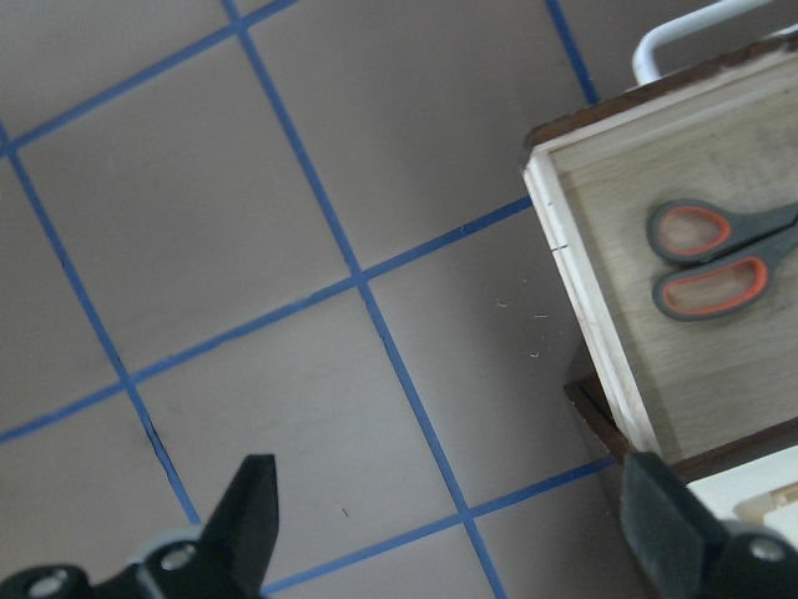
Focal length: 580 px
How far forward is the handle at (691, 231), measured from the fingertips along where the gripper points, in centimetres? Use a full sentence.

Counting only the direction the gripper points, the handle at (691, 231) is ahead of the jaw tips by 21.1 centimetres.

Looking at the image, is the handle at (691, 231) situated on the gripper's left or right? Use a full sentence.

To center on the handle at (691, 231), the arm must translate right.

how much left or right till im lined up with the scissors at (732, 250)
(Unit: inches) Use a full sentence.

Lining my fingers up with the scissors at (732, 250) takes a sideways move of 7.7 inches to the right.

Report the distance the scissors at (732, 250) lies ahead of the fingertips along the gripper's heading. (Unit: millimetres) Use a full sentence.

The gripper's remaining advance to be level with the scissors at (732, 250) is 210 millimetres.

